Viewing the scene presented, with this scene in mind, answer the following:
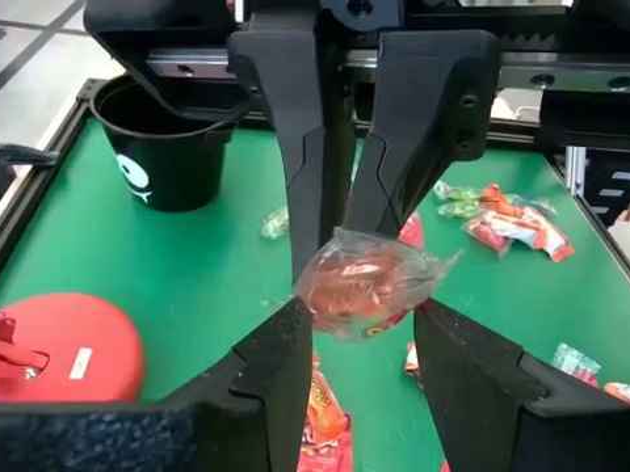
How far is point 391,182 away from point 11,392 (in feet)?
1.14

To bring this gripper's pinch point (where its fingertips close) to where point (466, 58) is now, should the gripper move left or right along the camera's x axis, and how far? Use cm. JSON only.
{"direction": "right", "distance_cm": 2.4}

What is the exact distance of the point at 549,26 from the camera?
4.44 inches

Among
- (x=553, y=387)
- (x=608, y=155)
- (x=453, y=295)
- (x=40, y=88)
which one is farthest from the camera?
(x=40, y=88)

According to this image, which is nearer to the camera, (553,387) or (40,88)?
(553,387)

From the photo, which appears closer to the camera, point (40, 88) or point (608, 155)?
point (608, 155)

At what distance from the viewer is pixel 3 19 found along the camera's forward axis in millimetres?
2600

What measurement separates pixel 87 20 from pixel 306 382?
130 millimetres

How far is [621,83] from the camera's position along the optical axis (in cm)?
11.7

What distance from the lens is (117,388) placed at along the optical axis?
0.33m

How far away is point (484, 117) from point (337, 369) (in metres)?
0.32

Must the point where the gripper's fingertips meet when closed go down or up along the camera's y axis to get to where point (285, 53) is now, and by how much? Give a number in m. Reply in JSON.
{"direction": "up", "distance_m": 0.070}

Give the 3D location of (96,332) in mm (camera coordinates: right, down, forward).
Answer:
(-185, 82, 363)

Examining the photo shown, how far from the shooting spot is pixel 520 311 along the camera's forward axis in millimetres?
467

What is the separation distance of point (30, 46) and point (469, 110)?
3.00m

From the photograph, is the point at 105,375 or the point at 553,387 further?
the point at 105,375

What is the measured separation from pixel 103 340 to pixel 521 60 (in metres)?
0.36

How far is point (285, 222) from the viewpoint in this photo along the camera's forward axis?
1.668 feet

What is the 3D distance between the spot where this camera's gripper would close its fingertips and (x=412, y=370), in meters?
0.32

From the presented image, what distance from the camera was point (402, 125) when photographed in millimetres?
114

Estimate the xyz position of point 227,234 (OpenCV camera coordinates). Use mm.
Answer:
(-100, -2, 496)

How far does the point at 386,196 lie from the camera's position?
0.371 ft

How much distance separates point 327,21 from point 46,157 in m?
0.50

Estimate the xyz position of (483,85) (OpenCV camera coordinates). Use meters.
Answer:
(0.044, -0.039, 0.110)

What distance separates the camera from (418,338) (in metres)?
0.10

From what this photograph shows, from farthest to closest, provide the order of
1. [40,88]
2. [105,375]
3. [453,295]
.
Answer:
1. [40,88]
2. [453,295]
3. [105,375]

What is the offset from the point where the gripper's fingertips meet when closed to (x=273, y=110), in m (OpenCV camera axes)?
(-0.025, -0.057, 0.016)
